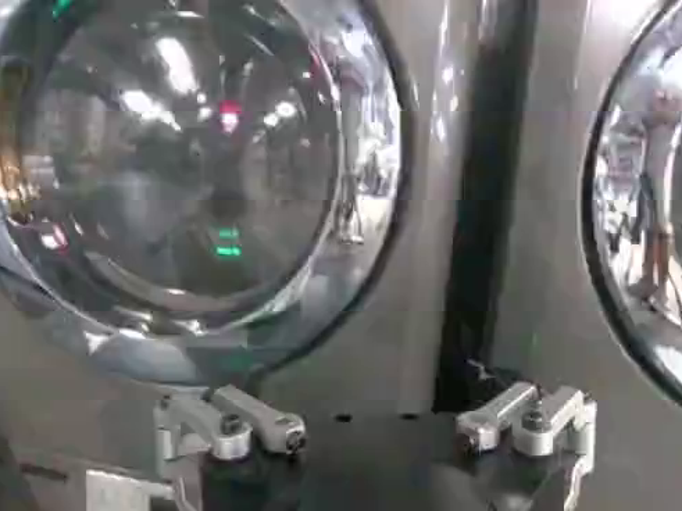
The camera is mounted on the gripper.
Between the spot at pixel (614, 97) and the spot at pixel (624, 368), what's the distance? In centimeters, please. roughly 27.6 centimetres
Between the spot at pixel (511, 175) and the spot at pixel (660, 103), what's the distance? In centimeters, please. roughly 15.3 centimetres
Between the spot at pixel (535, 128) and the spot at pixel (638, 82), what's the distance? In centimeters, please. roughly 10.2 centimetres
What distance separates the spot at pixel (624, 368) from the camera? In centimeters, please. roughly 46.5 centimetres
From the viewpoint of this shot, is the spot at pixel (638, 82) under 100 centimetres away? yes
